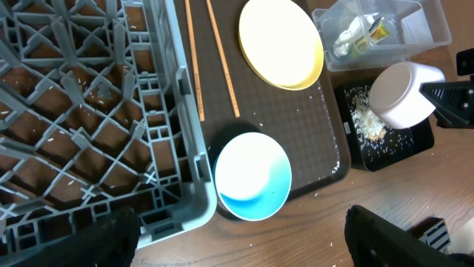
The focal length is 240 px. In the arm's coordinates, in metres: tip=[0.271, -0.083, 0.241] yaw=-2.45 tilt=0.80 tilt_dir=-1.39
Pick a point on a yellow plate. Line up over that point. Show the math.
Yellow plate: pixel (278, 34)
Spot straight below the gripper: (153, 197)
Gap right in the picture ~ 0.200 m
Gap up in the picture ~ 0.294 m
Picture right, in the arm's axes = (cos(yaw), sin(yaw)) = (cos(-2.45), sin(-2.45)) = (-0.770, -0.638)
Picture up, in the arm's axes = (-sin(yaw), cos(yaw)) = (0.638, -0.770)
Move = gap right * picture right + gap up * picture up = 0.200 * (-0.770, -0.638) + 0.294 * (0.638, -0.770) = (0.034, -0.354) m
Goal = tip + move = (0.271, -0.083) + (0.034, -0.354) = (0.305, -0.437) m
Length of the move = sqrt(0.034**2 + (-0.354)**2) = 0.356 m
Lined up before the move (within 0.02 m)? 0.356 >= 0.02, so no
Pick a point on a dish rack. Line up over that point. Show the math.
Dish rack: pixel (102, 147)
Spot straight below the gripper: (153, 197)
Gap right in the picture ~ -0.063 m
Gap up in the picture ~ 0.060 m
Picture right, in the arm's axes = (cos(yaw), sin(yaw)) = (cos(-2.45), sin(-2.45)) = (-0.770, -0.638)
Picture up, in the arm's axes = (-sin(yaw), cos(yaw)) = (0.638, -0.770)
Move = gap right * picture right + gap up * picture up = -0.063 * (-0.770, -0.638) + 0.060 * (0.638, -0.770) = (0.087, -0.006) m
Goal = tip + move = (0.271, -0.083) + (0.087, -0.006) = (0.358, -0.089) m
Length of the move = sqrt(0.087**2 + (-0.006)**2) = 0.087 m
Lined up before the move (within 0.02 m)? 0.087 >= 0.02, so no
